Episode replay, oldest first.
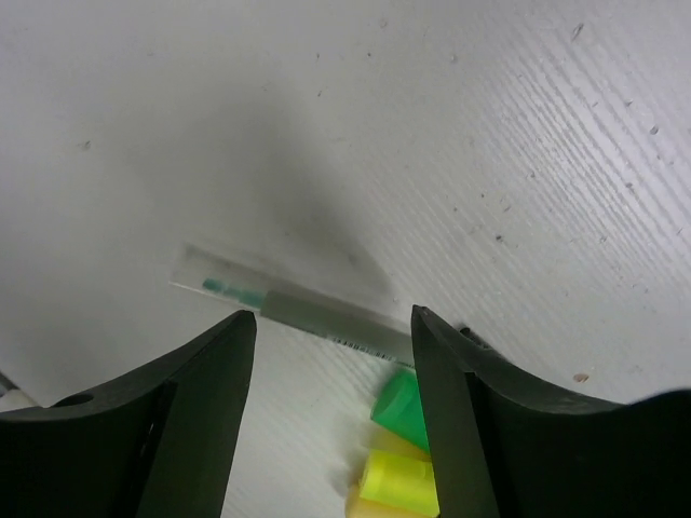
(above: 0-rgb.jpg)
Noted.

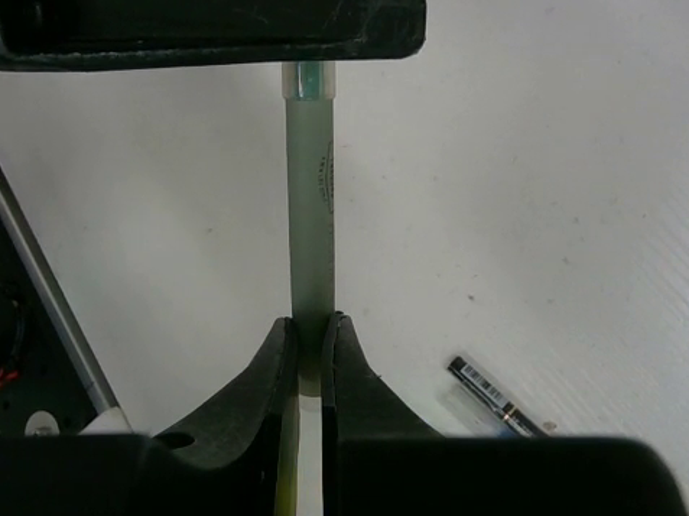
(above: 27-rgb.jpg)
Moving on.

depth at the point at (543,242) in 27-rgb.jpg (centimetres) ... 28.2
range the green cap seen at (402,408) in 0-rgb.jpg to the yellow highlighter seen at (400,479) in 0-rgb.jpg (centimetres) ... 2.9
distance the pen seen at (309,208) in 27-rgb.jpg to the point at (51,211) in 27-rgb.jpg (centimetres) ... 33.6
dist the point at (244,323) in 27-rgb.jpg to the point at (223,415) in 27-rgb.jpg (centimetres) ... 25.5
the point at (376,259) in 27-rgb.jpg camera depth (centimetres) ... 31.1
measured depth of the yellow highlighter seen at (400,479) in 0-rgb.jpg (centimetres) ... 17.0
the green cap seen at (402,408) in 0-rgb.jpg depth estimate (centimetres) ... 17.0
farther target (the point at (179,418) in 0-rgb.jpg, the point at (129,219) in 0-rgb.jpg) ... point at (129,219) in 0-rgb.jpg
